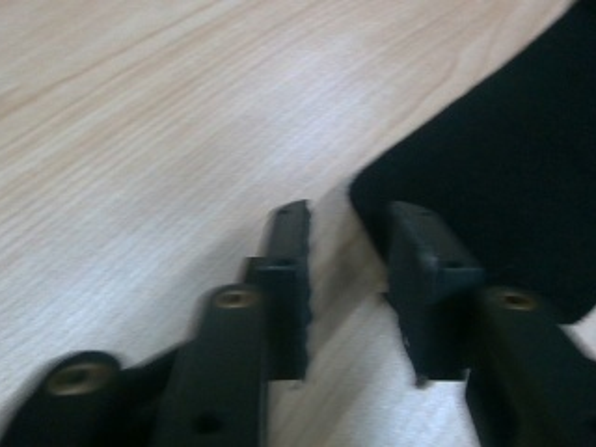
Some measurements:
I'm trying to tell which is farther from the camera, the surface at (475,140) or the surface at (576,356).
surface at (475,140)

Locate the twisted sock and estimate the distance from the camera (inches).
Can't see any twisted sock.

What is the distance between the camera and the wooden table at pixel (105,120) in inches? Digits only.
5.5

